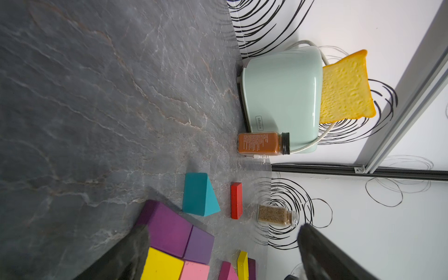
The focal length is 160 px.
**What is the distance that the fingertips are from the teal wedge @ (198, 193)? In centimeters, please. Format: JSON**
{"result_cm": 7.9}

